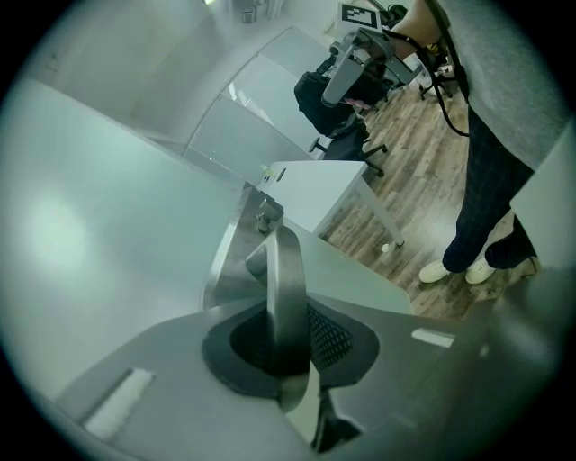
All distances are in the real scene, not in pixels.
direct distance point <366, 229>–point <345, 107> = 1.19 m
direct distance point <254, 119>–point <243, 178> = 1.12 m
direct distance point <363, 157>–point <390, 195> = 0.57 m
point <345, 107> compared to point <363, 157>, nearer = point <345, 107>
